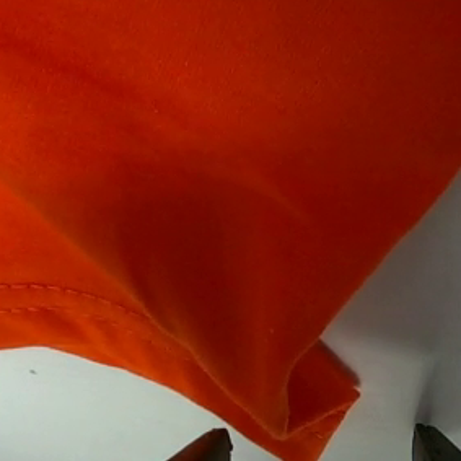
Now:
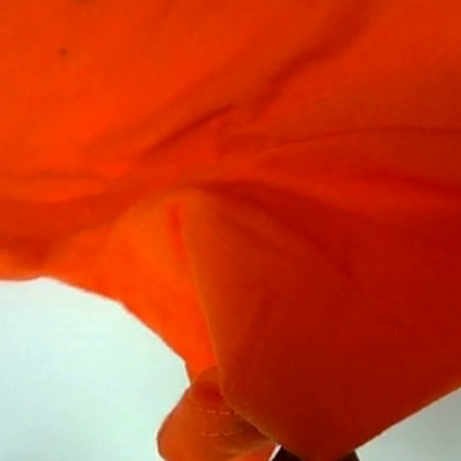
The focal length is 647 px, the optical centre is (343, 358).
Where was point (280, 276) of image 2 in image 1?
out of view
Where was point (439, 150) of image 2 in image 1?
out of view
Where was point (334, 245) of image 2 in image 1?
out of view
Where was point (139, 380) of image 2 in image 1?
out of view
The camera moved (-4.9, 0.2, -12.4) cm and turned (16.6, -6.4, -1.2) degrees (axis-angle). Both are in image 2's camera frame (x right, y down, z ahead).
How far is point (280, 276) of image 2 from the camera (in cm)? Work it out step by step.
In image 1: out of view, so can't triangulate
Estimated depth: about 20.9 cm
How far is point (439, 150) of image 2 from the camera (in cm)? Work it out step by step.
In image 1: out of view, so can't triangulate
Estimated depth: about 18.9 cm
